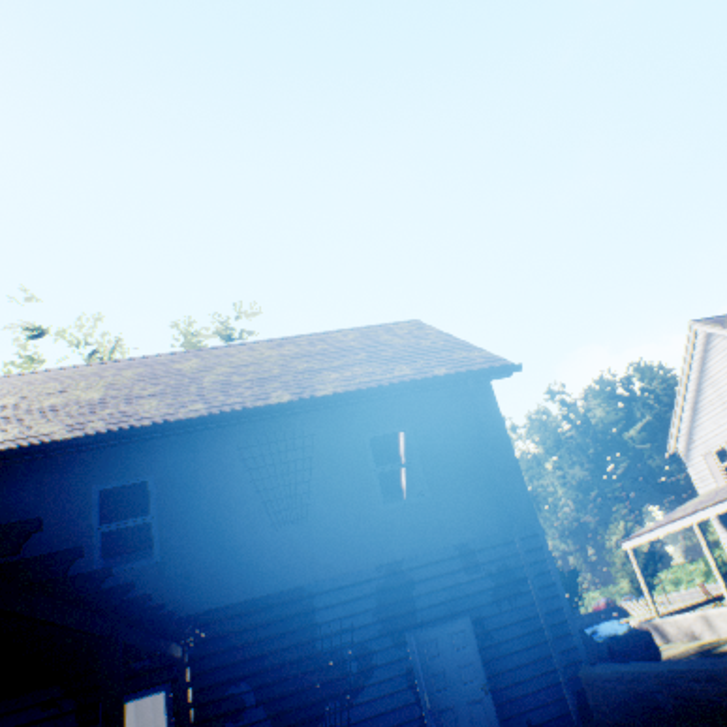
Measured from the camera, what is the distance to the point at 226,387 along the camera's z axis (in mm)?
13939

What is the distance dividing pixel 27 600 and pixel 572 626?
997cm

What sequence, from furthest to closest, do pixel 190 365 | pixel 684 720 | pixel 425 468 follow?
1. pixel 190 365
2. pixel 425 468
3. pixel 684 720

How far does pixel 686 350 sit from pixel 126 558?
79.2 ft

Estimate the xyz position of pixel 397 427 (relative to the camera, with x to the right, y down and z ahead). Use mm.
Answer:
(763, 1348, 12660)

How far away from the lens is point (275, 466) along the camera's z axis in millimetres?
12012

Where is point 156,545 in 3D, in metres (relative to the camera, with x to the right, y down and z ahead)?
(-3.56, 3.20, 11.17)

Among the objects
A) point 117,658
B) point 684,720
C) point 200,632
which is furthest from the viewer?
point 200,632

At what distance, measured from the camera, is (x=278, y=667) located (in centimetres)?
1049

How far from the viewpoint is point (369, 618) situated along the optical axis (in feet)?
35.9

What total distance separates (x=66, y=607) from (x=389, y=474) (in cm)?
1755

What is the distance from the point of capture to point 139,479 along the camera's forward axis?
38.3 feet

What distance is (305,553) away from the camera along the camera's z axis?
1137 cm

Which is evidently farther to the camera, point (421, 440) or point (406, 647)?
point (421, 440)

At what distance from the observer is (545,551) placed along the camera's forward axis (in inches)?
464

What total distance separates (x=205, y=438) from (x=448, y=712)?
21.6 feet

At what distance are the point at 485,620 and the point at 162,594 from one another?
5733 millimetres

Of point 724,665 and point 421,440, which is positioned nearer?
point 724,665

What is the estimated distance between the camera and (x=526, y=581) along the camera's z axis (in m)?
11.5

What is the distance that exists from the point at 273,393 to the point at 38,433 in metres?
4.33

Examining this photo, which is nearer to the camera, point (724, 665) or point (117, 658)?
point (117, 658)

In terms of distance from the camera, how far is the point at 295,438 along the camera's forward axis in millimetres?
12317

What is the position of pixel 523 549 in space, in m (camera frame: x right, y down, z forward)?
(3.18, 3.67, 11.65)
